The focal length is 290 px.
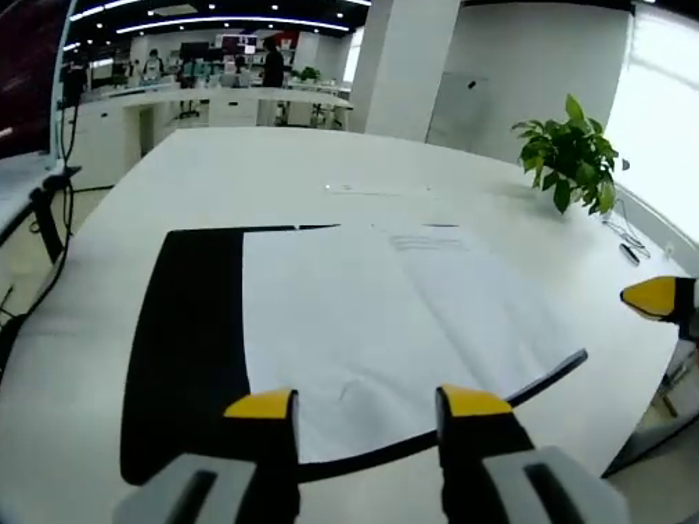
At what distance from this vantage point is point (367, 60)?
2435mm

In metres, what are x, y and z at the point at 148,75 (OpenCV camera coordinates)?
(-3.786, -3.388, 3.575)

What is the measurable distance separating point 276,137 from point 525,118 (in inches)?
100.27

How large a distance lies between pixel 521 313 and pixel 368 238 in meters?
0.223

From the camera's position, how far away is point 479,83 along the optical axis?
260.2 centimetres

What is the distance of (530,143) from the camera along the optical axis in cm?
75.4

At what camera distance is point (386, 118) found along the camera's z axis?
8.605 feet

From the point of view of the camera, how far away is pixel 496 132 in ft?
8.333

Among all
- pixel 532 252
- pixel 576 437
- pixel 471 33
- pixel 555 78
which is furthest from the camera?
pixel 471 33

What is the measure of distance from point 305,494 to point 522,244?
54.3 cm

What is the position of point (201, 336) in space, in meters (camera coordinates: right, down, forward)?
(-0.133, 0.067, 0.231)

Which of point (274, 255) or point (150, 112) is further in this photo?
point (150, 112)

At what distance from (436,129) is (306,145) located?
320.0cm

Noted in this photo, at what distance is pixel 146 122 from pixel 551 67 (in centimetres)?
405.8

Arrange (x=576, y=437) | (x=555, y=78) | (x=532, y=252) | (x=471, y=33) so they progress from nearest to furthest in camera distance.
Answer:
(x=576, y=437) → (x=532, y=252) → (x=555, y=78) → (x=471, y=33)

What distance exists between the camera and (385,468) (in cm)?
16.6

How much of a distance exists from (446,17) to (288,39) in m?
4.779

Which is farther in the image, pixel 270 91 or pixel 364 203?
pixel 270 91

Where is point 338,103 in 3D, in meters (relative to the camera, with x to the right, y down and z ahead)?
(-0.114, -1.385, 2.277)

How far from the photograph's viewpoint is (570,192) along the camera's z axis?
650 millimetres

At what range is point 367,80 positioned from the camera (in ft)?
8.140

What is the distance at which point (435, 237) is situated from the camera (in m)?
0.428

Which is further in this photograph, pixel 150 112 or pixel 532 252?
pixel 150 112
